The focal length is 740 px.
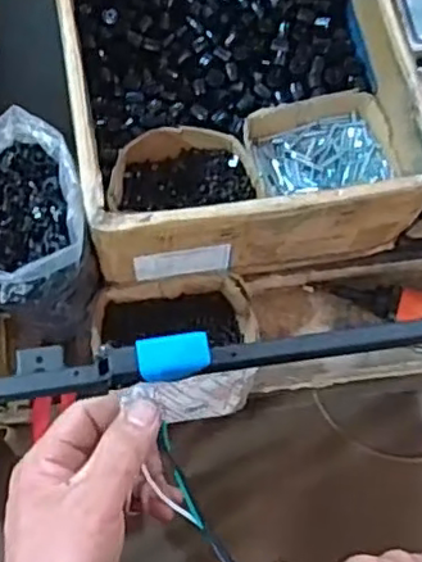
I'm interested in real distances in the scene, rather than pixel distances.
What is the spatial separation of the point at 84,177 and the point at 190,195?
17.1 centimetres

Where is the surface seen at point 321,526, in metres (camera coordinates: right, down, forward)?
(0.199, 0.450, 1.451)

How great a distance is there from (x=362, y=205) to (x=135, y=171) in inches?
10.41

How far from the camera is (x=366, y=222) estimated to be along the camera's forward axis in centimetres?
78.0

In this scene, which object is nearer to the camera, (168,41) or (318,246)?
(318,246)

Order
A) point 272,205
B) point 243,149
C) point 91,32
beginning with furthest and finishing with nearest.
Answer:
point 91,32, point 243,149, point 272,205

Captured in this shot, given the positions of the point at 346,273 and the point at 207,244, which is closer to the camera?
the point at 207,244

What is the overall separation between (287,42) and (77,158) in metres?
0.339

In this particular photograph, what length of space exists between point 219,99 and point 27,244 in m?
0.321

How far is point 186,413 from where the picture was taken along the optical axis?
77.8 centimetres

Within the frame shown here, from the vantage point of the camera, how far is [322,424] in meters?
1.488

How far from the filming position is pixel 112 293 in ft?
2.728

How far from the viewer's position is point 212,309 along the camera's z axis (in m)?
0.846

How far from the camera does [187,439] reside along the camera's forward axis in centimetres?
147.5

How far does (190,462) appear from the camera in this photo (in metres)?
1.471

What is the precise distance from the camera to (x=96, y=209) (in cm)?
68.7

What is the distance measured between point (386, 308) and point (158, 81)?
386mm

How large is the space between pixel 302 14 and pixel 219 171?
0.231 m

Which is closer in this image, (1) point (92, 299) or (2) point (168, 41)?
(1) point (92, 299)

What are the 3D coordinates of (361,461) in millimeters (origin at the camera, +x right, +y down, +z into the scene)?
(275, 331, 1458)

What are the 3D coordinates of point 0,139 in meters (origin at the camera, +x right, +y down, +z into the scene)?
(-0.212, -0.143, 0.724)

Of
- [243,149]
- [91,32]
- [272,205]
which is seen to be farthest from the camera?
[91,32]

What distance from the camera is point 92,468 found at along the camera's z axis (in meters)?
0.420
